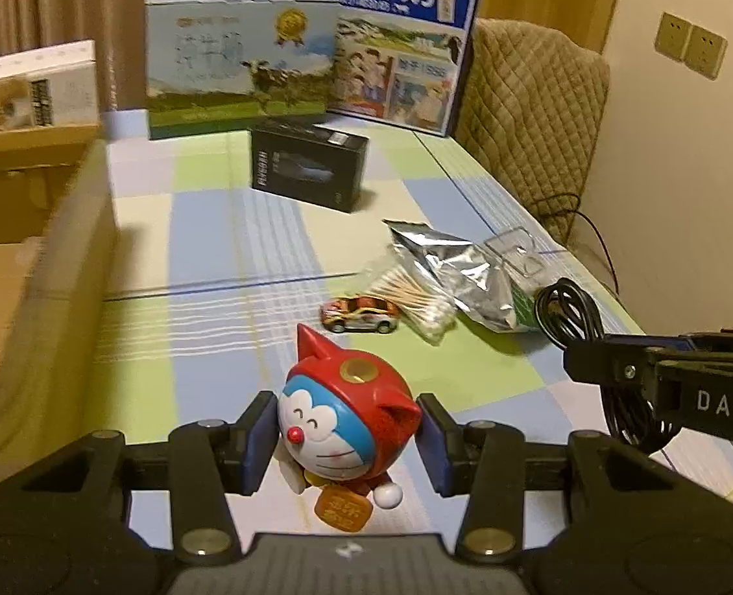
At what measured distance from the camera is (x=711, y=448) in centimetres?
34.8

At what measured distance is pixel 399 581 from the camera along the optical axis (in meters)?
0.054

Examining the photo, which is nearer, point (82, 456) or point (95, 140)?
point (82, 456)

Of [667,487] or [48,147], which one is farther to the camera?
[48,147]

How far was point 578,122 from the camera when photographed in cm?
93.9

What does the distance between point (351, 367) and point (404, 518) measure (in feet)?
0.634

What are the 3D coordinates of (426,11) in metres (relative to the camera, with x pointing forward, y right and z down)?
(0.616, 0.092, -0.419)

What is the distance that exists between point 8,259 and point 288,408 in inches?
16.75

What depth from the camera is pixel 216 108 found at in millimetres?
619

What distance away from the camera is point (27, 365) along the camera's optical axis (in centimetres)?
20.0

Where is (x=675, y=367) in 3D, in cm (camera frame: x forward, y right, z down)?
(11.8, 9.0, 2.1)

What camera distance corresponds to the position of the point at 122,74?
1.290m

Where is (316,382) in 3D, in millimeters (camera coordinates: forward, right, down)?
(133, -14, 24)

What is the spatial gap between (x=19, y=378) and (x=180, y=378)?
0.155 meters

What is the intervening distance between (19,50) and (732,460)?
182.9 cm

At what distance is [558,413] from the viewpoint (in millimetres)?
365

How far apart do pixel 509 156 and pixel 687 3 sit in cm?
52.5

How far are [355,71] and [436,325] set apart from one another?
489mm

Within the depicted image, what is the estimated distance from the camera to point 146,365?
13.41 inches

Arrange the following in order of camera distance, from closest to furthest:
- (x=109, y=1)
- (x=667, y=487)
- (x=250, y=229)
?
(x=667, y=487) → (x=250, y=229) → (x=109, y=1)

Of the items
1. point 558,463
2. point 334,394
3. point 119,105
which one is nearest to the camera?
point 558,463

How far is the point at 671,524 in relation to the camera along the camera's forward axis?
0.057m

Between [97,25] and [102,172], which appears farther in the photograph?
[97,25]
